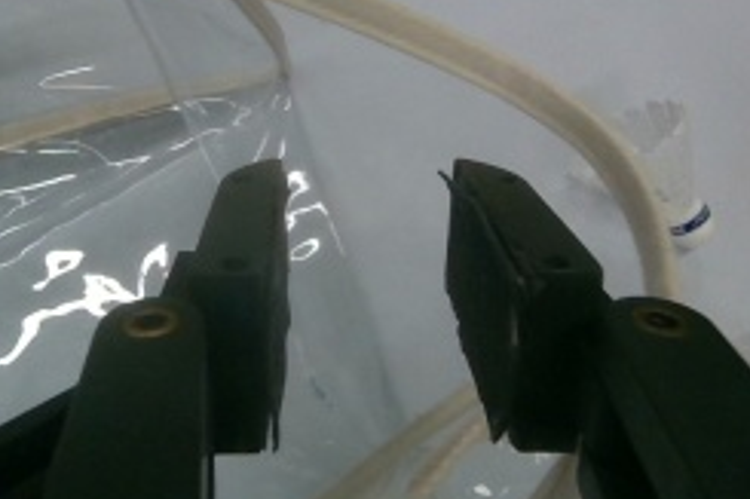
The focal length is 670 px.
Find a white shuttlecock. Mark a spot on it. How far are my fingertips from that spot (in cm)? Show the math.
Where the fingertips would meet: at (360, 219), depth ≈ 11.4 cm
White shuttlecock: at (656, 130), depth ≈ 34.0 cm
Forward = object depth - fingertip depth = 34.0 - 11.4 = 22.6 cm
Right of the fingertips ≈ 17.2 cm
Down from the fingertips ≈ -3.1 cm
Straight-line distance = sqrt(forward^2 + right^2 + down^2) = sqrt(22.6^2 + 17.2^2 + (-3.1)^2) = 28.6 cm
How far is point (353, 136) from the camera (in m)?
0.350
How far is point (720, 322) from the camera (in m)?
0.369
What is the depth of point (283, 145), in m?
0.338
